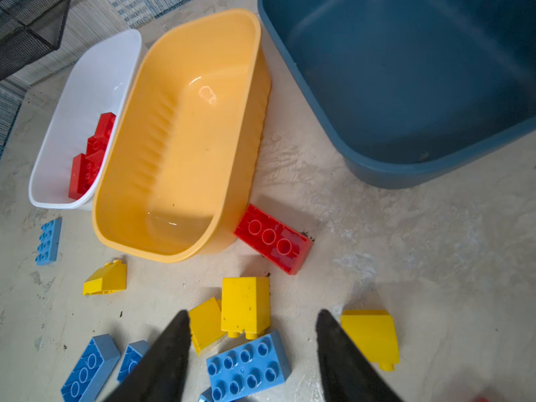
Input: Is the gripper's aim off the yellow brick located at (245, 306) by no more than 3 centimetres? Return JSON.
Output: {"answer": false}
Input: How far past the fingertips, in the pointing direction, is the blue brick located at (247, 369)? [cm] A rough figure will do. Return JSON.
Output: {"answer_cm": 4}
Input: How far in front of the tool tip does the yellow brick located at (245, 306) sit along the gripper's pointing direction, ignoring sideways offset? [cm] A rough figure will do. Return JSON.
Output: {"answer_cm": 6}
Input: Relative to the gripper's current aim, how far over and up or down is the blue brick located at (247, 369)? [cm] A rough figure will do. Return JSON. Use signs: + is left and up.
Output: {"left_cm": 0, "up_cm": -11}
